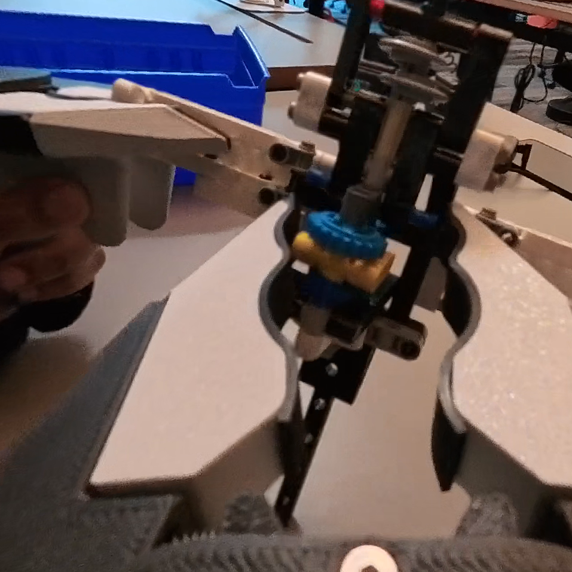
* **distance camera to the blue plastic bin seen at (97,50):** 54.3cm.
* **estimated 3D distance, the surface at (362,198) to the blue plastic bin seen at (97,50):** 53.0cm.
* **the surface at (362,198) camera distance:** 11.9cm.
